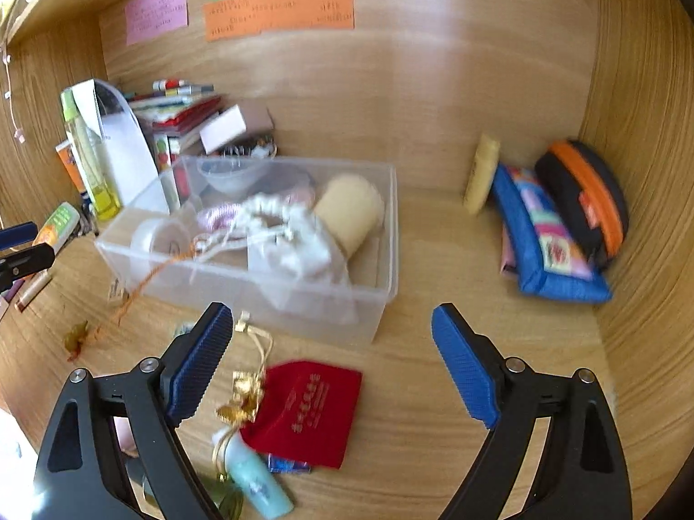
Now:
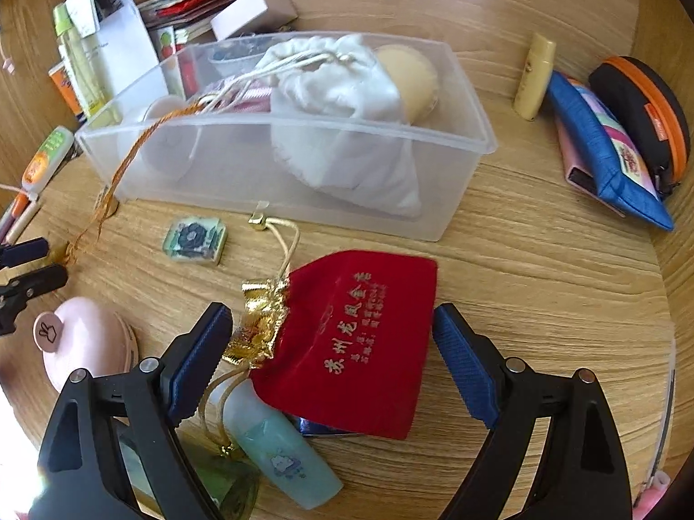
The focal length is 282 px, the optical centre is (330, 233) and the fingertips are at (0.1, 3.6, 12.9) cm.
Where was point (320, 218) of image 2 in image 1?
[286, 325]
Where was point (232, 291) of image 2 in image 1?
[224, 377]
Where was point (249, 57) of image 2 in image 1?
[231, 174]
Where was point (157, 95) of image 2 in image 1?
[157, 208]
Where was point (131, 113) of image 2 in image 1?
[138, 232]
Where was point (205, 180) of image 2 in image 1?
[201, 296]
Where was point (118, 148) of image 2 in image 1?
[132, 268]
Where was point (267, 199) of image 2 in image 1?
[248, 310]
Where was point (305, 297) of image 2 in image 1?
[276, 386]
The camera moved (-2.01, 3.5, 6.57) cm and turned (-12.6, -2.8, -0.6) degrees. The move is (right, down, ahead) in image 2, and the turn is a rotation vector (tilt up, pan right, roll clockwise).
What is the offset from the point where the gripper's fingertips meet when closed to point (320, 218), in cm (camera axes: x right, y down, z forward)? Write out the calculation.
Match in image 1: (286, 325)
Lens distortion: too large to triangulate
Depth by eye ≈ 16.2 cm
Right of the camera = (x − centre x) × depth / focal length = (320 − 330) × 16.2 / 282 = -0.6 cm
Down from the camera = (y − centre y) × depth / focal length = (218 − 233) × 16.2 / 282 = -0.9 cm
From the fingertips = (right, down, depth) − fingertips = (-0.6, -0.9, 16.2) − (0.1, 3.6, 12.9) = (-0.7, -4.5, 3.3) cm
Is that point where the fingertips would close? no
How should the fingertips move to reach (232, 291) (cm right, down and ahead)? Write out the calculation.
Match in image 1: (224, 377)
Lens distortion: too large to triangulate
Depth by eye ≈ 14.4 cm
Right of the camera ≈ -5.3 cm
Down from the camera ≈ 3.1 cm
From the fingertips = (right, down, depth) − fingertips = (-5.3, 3.1, 14.4) − (0.1, 3.6, 12.9) = (-5.4, -0.5, 1.5) cm
Is that point where the fingertips would close? no
